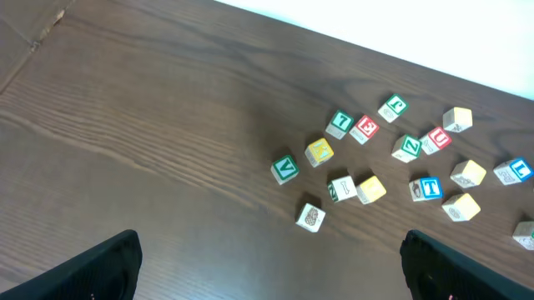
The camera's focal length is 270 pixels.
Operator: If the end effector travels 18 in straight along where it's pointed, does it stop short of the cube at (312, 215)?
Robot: no
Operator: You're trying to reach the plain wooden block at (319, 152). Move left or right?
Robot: right
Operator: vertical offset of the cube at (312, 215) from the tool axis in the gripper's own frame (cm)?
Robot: down 17.5 cm
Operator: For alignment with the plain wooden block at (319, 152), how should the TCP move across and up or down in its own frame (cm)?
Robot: right 7.6 cm and down 11.1 cm
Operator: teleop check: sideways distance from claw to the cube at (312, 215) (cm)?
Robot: right 6.0 cm
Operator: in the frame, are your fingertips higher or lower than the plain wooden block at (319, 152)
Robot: lower
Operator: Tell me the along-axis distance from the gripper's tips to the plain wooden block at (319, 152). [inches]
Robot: approx. 11.6 in
